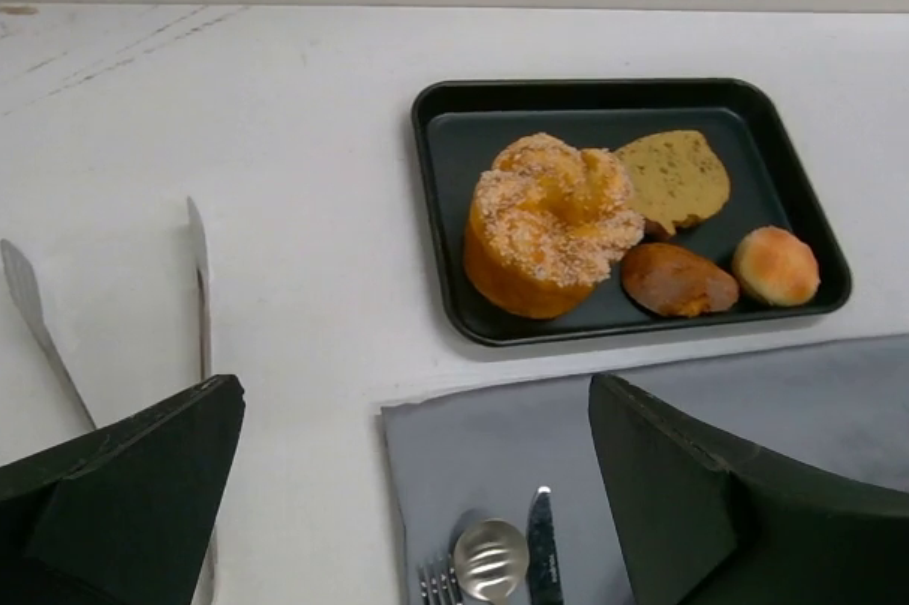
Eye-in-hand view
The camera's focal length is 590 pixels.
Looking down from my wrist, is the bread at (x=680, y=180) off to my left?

no

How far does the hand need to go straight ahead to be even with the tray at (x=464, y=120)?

roughly 0.379 m

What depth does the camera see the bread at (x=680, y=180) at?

roughly 0.487 m

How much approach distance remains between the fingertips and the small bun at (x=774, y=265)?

roughly 0.235 m

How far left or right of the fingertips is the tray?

right by 0.034 m

